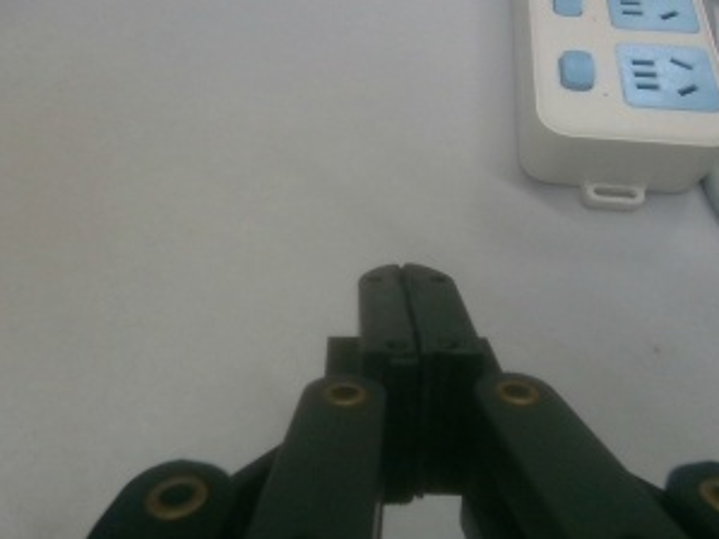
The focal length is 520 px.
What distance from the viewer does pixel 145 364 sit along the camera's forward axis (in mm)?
175

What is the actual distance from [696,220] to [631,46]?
0.233ft

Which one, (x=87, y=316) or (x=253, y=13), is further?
(x=253, y=13)

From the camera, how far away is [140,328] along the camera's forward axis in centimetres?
18.1

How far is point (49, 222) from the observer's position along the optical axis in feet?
0.665

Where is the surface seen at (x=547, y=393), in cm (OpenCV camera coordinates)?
(2.6, 1.7, 7.2)

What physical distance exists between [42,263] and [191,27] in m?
0.138

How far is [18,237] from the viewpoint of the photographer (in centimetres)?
20.0

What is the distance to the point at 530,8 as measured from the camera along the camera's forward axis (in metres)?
0.215

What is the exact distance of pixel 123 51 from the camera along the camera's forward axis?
0.820 ft

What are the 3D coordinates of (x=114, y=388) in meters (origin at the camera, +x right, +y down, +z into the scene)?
(-0.081, 0.039, 0.171)

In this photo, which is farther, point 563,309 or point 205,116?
point 205,116

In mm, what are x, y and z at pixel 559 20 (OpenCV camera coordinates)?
(81, -100, 211)

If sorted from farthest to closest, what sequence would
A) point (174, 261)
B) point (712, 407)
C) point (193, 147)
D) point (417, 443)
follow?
point (193, 147) → point (174, 261) → point (712, 407) → point (417, 443)

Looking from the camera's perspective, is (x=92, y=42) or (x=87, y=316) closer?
(x=87, y=316)

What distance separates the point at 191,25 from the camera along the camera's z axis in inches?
10.18

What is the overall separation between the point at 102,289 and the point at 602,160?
0.187 m

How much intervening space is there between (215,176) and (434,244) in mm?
92

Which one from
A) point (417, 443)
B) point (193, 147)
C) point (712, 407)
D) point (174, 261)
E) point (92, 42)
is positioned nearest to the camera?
point (417, 443)

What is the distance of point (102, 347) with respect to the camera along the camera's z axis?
17.8cm

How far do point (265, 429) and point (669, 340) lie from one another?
13.6 centimetres

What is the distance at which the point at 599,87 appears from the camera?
19.2cm

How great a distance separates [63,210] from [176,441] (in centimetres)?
10.7
